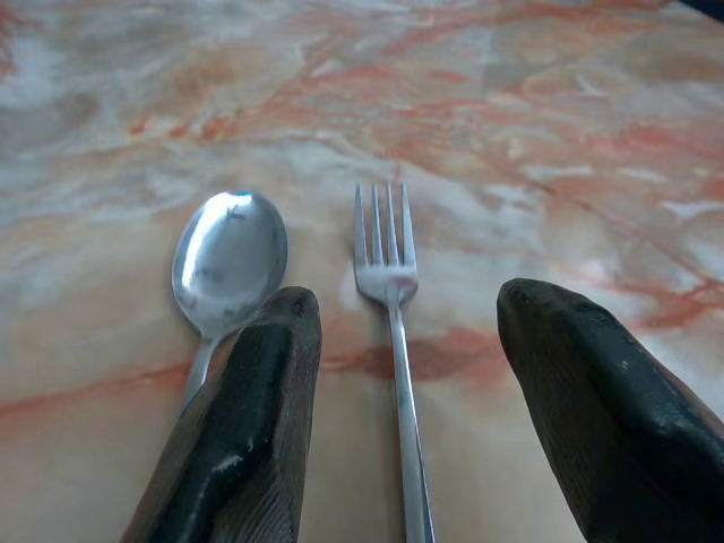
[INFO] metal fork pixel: x=390, y=273
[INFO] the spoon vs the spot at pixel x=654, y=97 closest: The spoon
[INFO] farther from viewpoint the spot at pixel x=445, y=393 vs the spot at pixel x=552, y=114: The spot at pixel x=552, y=114
